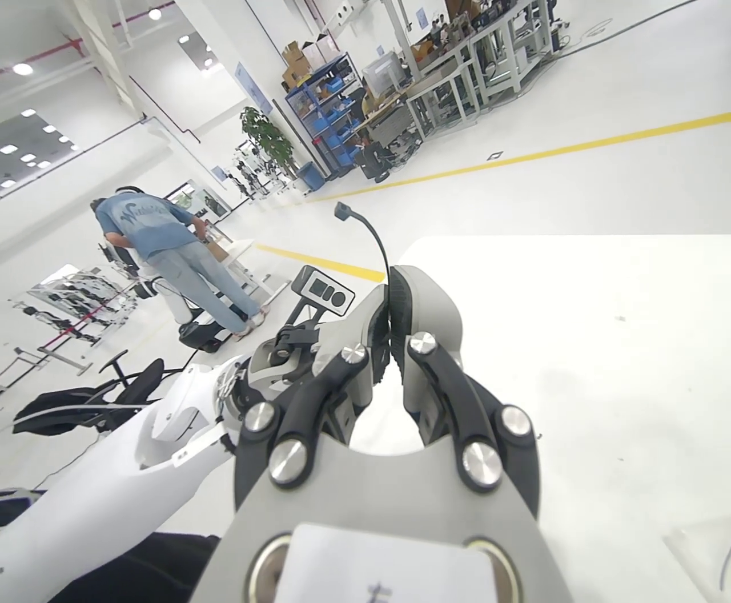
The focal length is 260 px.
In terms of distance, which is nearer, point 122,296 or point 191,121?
point 122,296

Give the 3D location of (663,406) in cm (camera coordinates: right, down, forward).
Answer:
(30.9, 14.0, 28.5)

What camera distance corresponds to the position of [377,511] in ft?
0.178

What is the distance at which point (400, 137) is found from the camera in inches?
164.29

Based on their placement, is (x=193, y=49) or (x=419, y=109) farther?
(x=193, y=49)

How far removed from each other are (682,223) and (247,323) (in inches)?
126.19

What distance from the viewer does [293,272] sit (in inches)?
122.41

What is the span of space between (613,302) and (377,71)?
4624mm

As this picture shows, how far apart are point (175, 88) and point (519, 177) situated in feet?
23.232

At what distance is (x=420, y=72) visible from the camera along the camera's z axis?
3.720 meters

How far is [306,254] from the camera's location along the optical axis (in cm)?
328.5

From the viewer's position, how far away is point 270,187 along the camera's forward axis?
6276mm

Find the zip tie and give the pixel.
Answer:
[378,238]

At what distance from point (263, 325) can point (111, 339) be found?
397.7cm

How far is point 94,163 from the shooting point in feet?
16.046

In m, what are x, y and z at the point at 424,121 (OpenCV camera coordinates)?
(0.597, -2.581, 4.090)

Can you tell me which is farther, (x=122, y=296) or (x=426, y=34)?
(x=122, y=296)

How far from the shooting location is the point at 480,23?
10.115 feet
